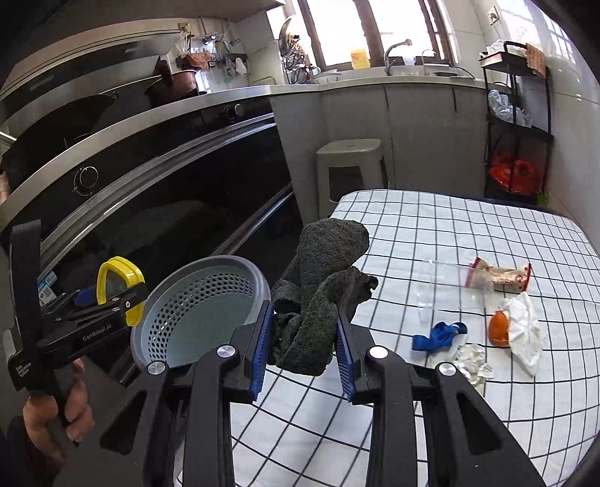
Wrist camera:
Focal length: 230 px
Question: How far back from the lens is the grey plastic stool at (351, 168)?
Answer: Estimated at 0.913m.

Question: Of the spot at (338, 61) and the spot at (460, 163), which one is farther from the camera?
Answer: The spot at (338, 61) lies farther out.

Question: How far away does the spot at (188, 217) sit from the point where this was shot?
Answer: 0.514m.

